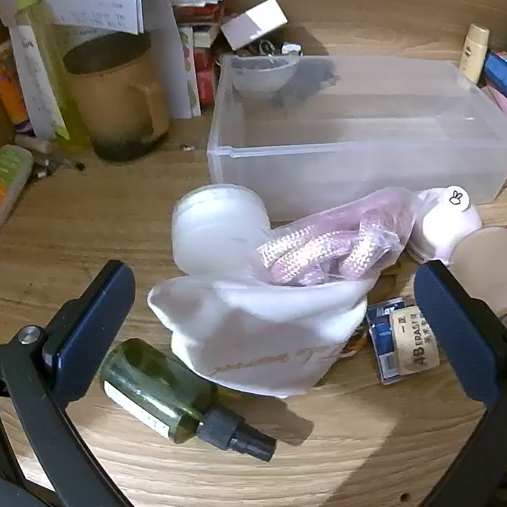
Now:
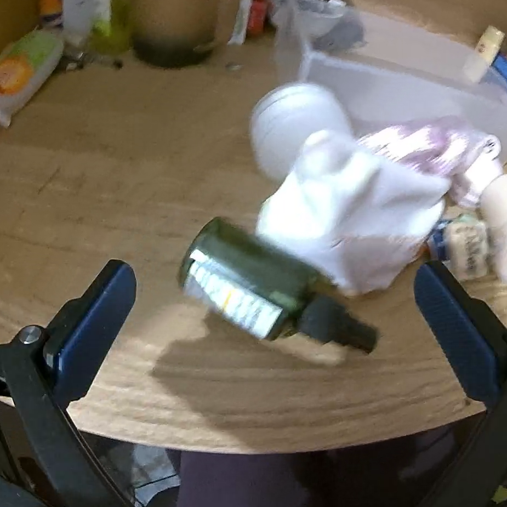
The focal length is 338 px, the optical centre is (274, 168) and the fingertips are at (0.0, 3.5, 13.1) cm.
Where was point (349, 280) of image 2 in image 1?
[258, 391]
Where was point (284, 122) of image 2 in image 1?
[190, 235]
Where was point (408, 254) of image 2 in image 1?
[323, 362]
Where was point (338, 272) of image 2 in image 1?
[241, 387]
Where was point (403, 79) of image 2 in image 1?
[340, 148]
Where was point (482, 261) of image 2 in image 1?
[433, 350]
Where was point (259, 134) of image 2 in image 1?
[175, 246]
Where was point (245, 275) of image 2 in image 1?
[141, 396]
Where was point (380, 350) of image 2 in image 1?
[303, 450]
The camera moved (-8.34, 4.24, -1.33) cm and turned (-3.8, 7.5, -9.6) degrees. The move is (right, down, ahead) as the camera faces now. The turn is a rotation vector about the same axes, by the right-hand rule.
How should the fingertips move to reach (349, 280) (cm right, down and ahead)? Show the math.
Match in image 1: (258, 391)
Lens distortion: too large to triangulate
Estimated depth ~ 15.7 cm
Right of the camera ~ 3.7 cm
Down from the camera ~ 5.5 cm
Offset = (right, down, depth) - fingertips = (3.7, 5.5, 15.7) - (0.0, 3.5, 13.1) = (3.7, 2.0, 2.6) cm
If I closed now, would that point be between the fingertips? no
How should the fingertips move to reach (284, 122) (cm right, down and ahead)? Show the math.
Match in image 1: (190, 235)
Lens distortion: small
With the camera's turn undone = (190, 235) rotated by (3.8, -7.5, 9.6) degrees = (134, 195)
Parallax in x = 134 - 284 = -150 px
Pixels from centre = 134 - 274 = -140 px
Depth = (focal length * move right - pixels from centre * move ahead) / parallax = (338 * (-8.34) - (-140) * (-1.33)) / (-150) = (-2818.92 - 186.2) / (-150) = -3005.12 / (-150) = 20.0 cm
Right of the camera = (x - centre x) * depth / focal length = (284 - 274) * 20.0 / 338 = 0.6 cm
Down from the camera = (y - centre y) * depth / focal length = (122 - 168) * 20.0 / 338 = -2.7 cm
Offset = (right, down, depth) - fingertips = (0.6, -2.7, 20.0) - (0.0, 3.5, 13.1) = (0.6, -6.2, 6.9) cm
If I closed now, would that point be between the fingertips? no
